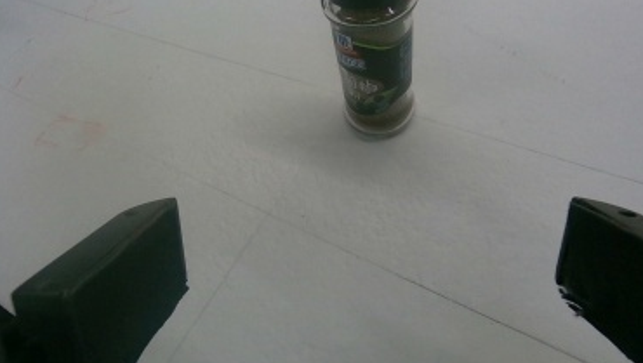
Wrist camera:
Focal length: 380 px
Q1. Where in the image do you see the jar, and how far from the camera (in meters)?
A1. (371, 61), 0.172 meters

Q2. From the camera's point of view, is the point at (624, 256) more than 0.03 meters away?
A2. Yep

